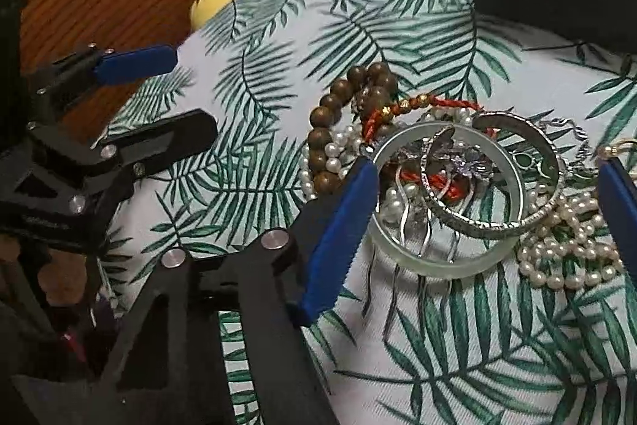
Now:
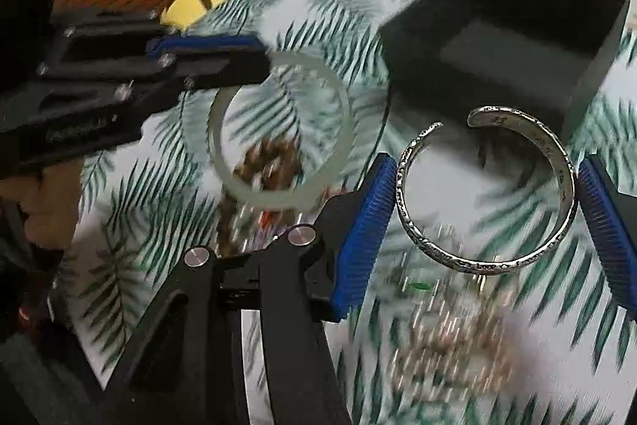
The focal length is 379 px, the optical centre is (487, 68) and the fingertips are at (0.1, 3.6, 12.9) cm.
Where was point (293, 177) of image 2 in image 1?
[390, 96]
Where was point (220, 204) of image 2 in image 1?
[307, 139]
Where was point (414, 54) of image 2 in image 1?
out of view
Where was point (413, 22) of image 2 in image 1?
out of view
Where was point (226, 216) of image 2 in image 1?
[319, 147]
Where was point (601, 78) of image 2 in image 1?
out of view
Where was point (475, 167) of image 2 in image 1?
[576, 64]
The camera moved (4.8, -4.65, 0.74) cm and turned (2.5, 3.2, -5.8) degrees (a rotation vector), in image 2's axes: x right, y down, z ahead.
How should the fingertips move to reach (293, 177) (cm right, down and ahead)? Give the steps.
Match in image 1: (390, 96)
Lens distortion: too large to triangulate
Estimated depth ≈ 19.9 cm
Right of the camera ≈ -11.6 cm
Down from the camera ≈ 6.5 cm
From the fingertips = (right, down, depth) − fingertips = (-11.6, 6.5, 19.9) − (0.1, 3.6, 12.9) = (-11.7, 2.9, 7.0) cm
Between the fingers? no
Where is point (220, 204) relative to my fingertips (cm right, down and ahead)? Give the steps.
Match in image 1: (307, 139)
Lens distortion: too large to triangulate
Estimated depth ≈ 17.3 cm
Right of the camera ≈ -15.9 cm
Down from the camera ≈ 8.1 cm
From the fingertips = (right, down, depth) − fingertips = (-15.9, 8.1, 17.3) − (0.1, 3.6, 12.9) = (-16.0, 4.5, 4.4) cm
Between the fingers? no
